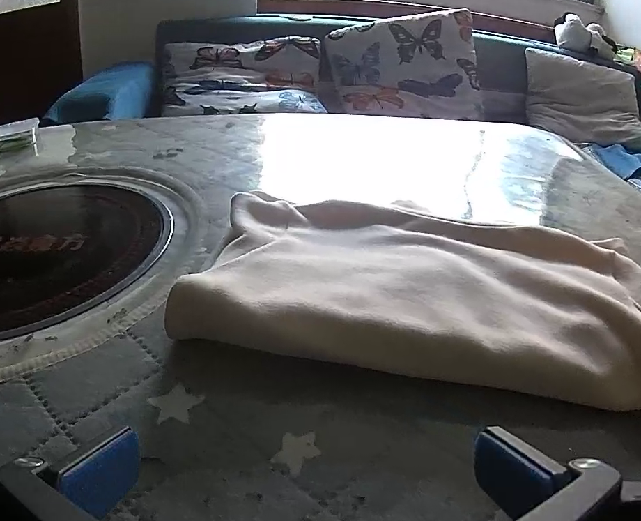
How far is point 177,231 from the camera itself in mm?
363

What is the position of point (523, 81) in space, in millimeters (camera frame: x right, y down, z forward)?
(903, -813, 2094)

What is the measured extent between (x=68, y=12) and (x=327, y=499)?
2.427 meters

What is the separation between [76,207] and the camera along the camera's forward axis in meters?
0.403

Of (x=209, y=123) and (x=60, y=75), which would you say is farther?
(x=60, y=75)

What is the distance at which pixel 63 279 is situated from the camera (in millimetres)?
306

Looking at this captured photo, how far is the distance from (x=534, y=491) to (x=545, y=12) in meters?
3.230

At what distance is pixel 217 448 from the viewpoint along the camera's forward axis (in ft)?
0.640

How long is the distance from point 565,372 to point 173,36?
2.099 meters

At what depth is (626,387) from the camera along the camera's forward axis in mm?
208

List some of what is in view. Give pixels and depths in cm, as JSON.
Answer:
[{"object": "cream garment", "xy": [419, 305], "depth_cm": 24.3}, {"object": "round black cooktop", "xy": [28, 263], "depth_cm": 32.2}, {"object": "table", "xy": [307, 493], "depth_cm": 17.9}]

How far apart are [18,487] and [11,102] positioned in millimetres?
2728

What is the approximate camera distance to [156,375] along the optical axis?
231 mm

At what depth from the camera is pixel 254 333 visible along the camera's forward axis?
229 millimetres

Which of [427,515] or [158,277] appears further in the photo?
[158,277]

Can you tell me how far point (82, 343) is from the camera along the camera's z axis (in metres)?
0.247

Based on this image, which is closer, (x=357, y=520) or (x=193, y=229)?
(x=357, y=520)

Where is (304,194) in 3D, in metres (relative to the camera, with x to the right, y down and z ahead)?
(-0.013, -0.054, 0.422)
